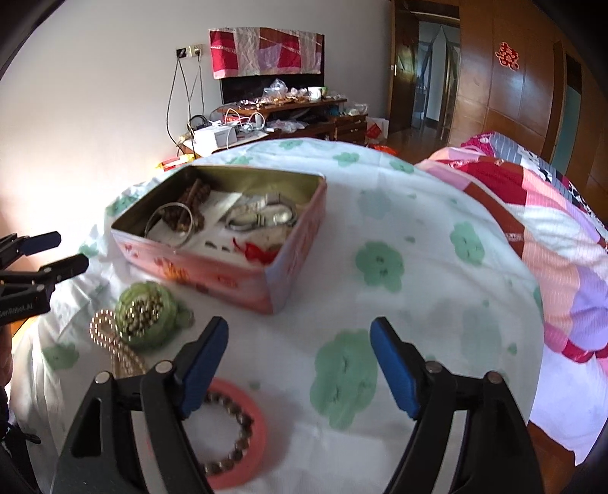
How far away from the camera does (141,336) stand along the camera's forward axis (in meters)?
0.14

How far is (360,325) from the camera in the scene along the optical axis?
0.16 metres

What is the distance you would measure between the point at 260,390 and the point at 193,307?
90 mm

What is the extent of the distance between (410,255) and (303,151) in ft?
0.92

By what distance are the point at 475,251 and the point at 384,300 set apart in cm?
13.9

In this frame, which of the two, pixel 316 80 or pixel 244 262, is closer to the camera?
pixel 244 262

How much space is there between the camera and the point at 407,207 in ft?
0.87

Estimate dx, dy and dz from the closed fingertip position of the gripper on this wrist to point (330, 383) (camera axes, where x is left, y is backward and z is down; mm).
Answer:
(-20, -3, 43)

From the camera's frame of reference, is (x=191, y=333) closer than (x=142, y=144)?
Yes

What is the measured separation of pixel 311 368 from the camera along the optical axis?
14.1 cm

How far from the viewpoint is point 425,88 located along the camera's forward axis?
290.4cm

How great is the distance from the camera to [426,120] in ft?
11.64

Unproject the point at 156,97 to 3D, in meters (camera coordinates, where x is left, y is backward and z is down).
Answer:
(0.850, -0.958, -0.976)

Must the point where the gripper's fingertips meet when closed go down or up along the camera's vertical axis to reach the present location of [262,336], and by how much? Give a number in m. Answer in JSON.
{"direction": "down", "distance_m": 0.019}

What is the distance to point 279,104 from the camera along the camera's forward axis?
1.16 metres

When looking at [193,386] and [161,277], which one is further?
[161,277]

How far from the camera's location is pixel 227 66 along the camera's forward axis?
3.209ft

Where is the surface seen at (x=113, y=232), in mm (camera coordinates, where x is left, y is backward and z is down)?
(192, -186, -28)

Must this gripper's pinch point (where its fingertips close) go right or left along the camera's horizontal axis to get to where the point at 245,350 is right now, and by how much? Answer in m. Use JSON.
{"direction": "left", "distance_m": 0.037}

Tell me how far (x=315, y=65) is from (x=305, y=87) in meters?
0.22

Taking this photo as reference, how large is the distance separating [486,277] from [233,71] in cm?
154.3

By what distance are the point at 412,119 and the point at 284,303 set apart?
13.976 ft

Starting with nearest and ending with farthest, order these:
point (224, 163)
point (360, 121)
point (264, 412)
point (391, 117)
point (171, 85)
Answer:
point (264, 412) → point (224, 163) → point (171, 85) → point (360, 121) → point (391, 117)

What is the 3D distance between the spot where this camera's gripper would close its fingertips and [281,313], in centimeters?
4.6

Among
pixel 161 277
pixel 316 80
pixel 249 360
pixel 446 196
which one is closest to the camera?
pixel 249 360

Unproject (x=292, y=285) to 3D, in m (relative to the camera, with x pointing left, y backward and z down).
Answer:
(0.004, -0.186, 0.021)

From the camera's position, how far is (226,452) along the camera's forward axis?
0.10m
